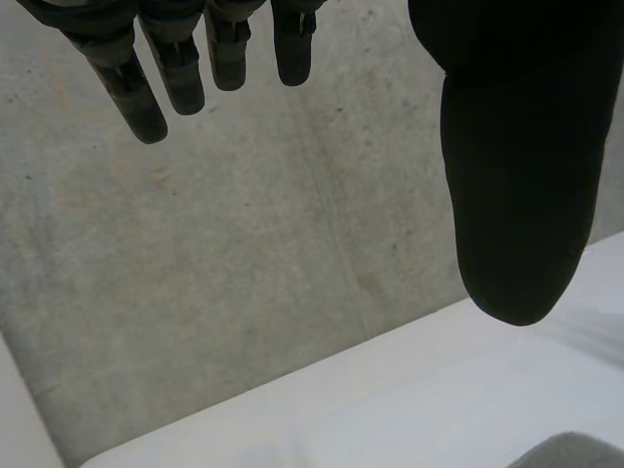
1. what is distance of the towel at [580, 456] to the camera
360 millimetres
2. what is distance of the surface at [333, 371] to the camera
677 millimetres
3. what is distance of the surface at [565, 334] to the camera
556 millimetres
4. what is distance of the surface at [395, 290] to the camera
763 millimetres
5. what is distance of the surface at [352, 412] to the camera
543 millimetres
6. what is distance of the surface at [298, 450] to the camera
503 millimetres
